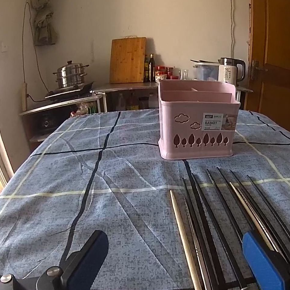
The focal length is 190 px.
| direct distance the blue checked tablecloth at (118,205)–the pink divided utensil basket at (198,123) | 0.20 m. |
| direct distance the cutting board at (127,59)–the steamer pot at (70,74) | 0.52 m. |
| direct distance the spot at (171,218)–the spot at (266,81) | 1.61 m. |
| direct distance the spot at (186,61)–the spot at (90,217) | 1.71 m. |
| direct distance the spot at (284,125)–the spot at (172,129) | 1.74 m. |
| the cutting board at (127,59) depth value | 1.57 m. |
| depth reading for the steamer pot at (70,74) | 1.36 m. |
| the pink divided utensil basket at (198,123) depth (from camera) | 0.32 m. |
